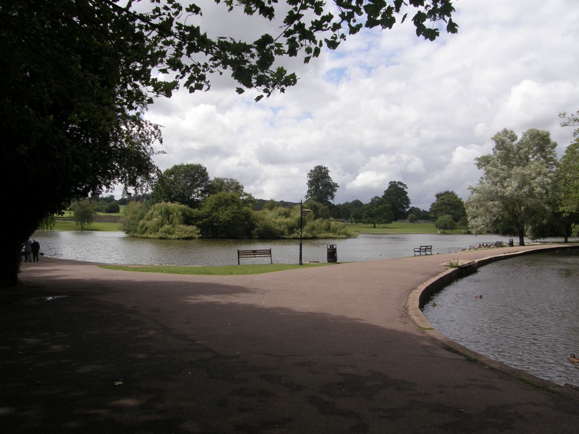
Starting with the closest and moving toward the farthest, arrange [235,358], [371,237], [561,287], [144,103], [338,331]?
1. [235,358]
2. [338,331]
3. [144,103]
4. [561,287]
5. [371,237]

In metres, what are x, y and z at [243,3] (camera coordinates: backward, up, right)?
(-5.84, 3.14, -0.67)

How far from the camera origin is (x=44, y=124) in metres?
8.27

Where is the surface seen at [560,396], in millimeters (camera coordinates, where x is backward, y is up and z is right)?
(-4527, -2048, 3093)

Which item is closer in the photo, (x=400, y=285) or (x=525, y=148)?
(x=400, y=285)

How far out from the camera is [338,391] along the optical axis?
4430 millimetres

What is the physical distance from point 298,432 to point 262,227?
63106 millimetres

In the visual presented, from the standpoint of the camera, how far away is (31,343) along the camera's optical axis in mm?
5805

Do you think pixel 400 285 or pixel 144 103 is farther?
pixel 400 285

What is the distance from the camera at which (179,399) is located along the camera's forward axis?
13.3 feet

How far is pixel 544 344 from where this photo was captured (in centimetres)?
830

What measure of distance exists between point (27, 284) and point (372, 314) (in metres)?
9.91

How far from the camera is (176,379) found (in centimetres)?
459

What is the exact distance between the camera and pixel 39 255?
26859mm

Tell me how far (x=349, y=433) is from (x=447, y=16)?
5.45m

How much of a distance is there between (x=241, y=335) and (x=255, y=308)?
231 centimetres

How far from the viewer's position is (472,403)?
423cm

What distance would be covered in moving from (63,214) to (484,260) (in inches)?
975

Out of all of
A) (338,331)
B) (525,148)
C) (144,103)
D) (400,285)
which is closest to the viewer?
(338,331)

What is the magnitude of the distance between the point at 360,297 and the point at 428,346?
447 centimetres

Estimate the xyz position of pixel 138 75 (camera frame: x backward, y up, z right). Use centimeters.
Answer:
(-667, 238, -253)

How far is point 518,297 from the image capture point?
14000mm

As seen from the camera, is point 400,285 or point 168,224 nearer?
point 400,285
